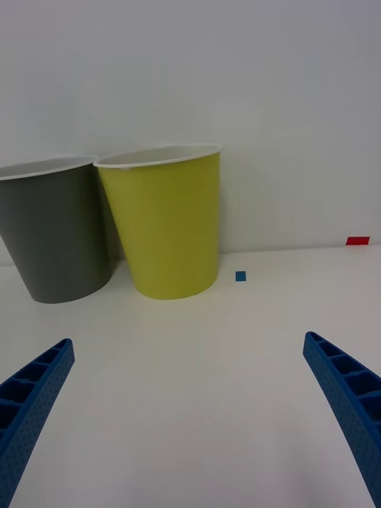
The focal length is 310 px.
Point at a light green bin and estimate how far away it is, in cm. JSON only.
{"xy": [166, 226], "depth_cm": 46.2}
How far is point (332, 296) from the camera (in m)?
0.491
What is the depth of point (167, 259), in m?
0.492
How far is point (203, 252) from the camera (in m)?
0.513
